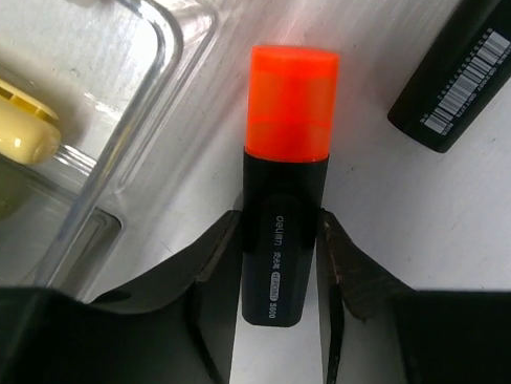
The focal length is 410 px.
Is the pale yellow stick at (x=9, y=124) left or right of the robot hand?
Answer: Left
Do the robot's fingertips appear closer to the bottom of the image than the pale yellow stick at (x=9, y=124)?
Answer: Yes
